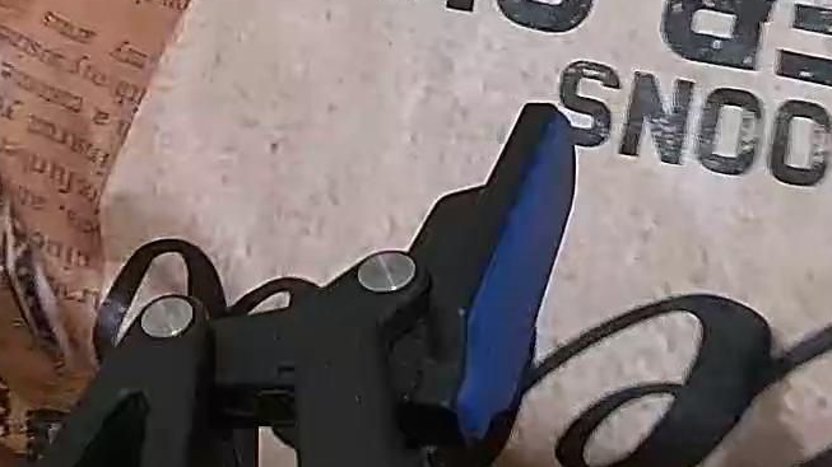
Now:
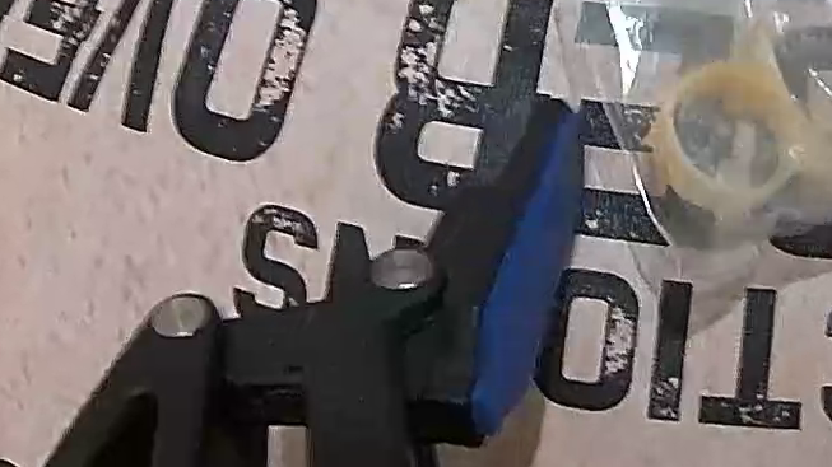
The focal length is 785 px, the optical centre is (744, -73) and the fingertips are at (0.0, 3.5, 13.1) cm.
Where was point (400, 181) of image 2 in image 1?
[681, 45]
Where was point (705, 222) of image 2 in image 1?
out of view
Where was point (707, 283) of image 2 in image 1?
out of view
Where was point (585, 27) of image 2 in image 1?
out of view
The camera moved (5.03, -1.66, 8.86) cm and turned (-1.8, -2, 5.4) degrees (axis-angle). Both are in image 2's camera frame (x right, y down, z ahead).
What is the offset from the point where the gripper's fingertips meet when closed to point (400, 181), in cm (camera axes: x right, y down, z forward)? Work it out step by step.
Match in image 1: (681, 45)
Lens distortion: too large to triangulate
Estimated depth ~ 11.6 cm
Right of the camera ~ -5.7 cm
Down from the camera ~ 4.2 cm
Offset = (right, down, depth) - fingertips = (-5.7, 4.2, 11.6) - (0.0, 3.5, 13.1) = (-5.7, 0.7, -1.5) cm
Between the fingers? no
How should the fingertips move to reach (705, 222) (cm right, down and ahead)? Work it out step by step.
Match in image 1: out of view, so can't triangulate
Estimated depth ~ 11.8 cm
Right of the camera ~ -0.6 cm
Down from the camera ~ 4.7 cm
Offset = (right, down, depth) - fingertips = (-0.6, 4.7, 11.8) - (0.0, 3.5, 13.1) = (-0.6, 1.2, -1.3) cm
Between the fingers? yes
